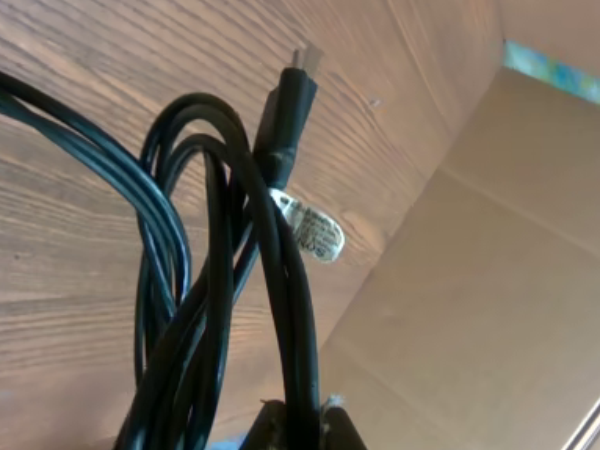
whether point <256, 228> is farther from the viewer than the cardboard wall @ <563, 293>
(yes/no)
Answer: no
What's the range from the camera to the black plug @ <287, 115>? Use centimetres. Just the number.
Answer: 12.4
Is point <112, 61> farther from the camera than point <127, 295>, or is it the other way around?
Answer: point <127, 295>
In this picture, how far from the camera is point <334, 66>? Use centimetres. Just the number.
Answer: 51.5
